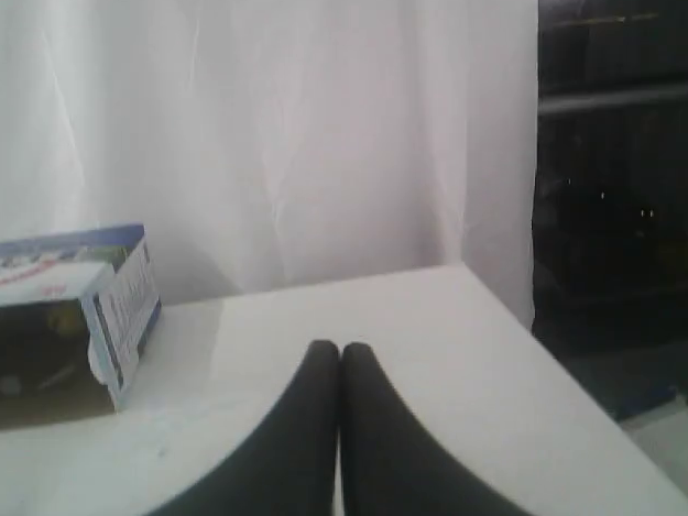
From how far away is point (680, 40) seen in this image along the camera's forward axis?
1.511 metres

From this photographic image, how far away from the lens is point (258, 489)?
66 mm

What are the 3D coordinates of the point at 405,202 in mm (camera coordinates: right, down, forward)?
(95, -85, 834)

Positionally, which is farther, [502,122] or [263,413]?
[502,122]

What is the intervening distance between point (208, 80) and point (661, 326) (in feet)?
5.741

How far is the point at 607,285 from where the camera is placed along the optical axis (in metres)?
2.031

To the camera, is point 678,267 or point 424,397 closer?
point 424,397

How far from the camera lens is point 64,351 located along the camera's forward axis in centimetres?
52.2

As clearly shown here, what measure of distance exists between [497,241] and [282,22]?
464 millimetres

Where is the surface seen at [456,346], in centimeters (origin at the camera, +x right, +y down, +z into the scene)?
(12.2, 9.5, 59.6)

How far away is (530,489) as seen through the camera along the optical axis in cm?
40.2

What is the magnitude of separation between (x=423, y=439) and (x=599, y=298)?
6.960 feet

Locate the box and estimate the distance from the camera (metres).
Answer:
[67, 322], 0.509 metres

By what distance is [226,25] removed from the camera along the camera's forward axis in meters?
0.718

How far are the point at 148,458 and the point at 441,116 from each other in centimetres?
59.3

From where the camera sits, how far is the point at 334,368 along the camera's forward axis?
0.332 ft

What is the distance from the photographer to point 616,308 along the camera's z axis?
6.458ft

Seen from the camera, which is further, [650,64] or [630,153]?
[630,153]
